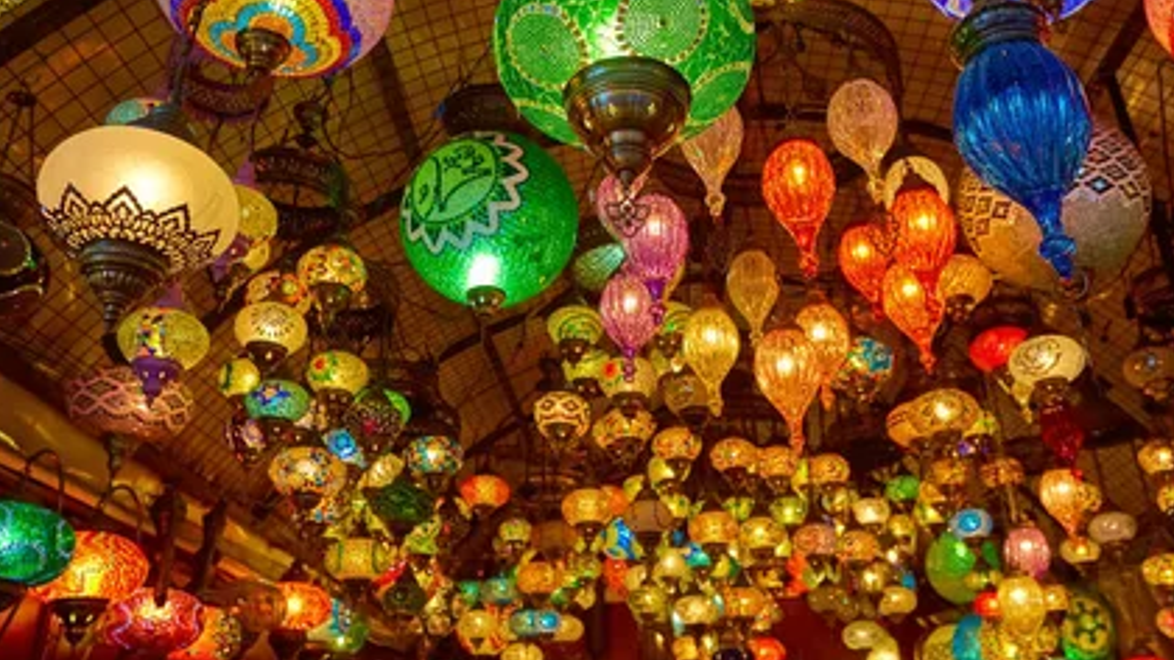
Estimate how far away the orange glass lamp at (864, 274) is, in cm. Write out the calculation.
Edges: (853, 225), (879, 314)
True size: about 35.1 cm
Size in pixels = sqrt((879 - 853)^2 + (314 - 225)^2) = 93 px
Focal length: about 900 px
Depth = focal length * true size / size in pixels = 900 * 35.1 / 93 = 339.7 cm
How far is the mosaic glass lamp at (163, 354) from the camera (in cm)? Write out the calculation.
Edges: (129, 369), (195, 314)
True size: about 26.6 cm
Size in pixels = sqrt((195 - 129)^2 + (369 - 314)^2) = 86 px
Depth = focal length * true size / size in pixels = 900 * 26.6 / 86 = 278.4 cm
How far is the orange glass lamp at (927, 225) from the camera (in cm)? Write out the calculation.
Edges: (924, 185), (924, 276)
True size: about 32.0 cm
Size in pixels = 276 - 185 = 91 px
Depth = focal length * true size / size in pixels = 900 * 32.0 / 91 = 316.5 cm
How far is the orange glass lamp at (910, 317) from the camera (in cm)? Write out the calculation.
Edges: (892, 265), (931, 369)
True size: about 40.6 cm
Size in pixels = sqrt((931 - 892)^2 + (369 - 265)^2) = 111 px
Depth = focal length * true size / size in pixels = 900 * 40.6 / 111 = 329.2 cm
